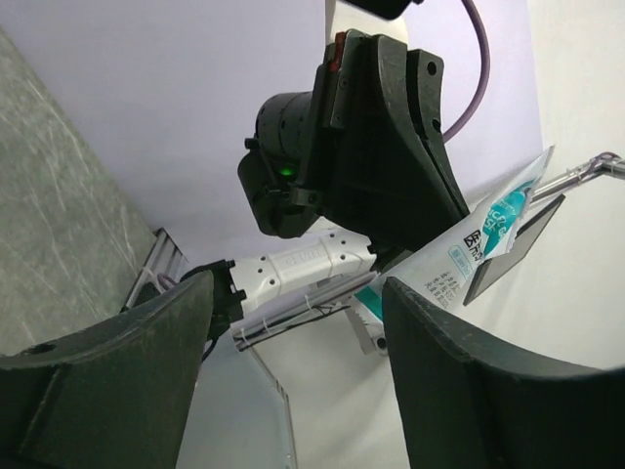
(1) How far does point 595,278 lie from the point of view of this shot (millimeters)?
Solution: 1122 mm
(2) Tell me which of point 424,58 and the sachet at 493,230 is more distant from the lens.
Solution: point 424,58
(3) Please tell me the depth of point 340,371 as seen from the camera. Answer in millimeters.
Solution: 1091 mm
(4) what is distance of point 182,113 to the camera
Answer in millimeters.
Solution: 674 mm
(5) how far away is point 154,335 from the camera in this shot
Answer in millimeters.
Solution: 94 mm
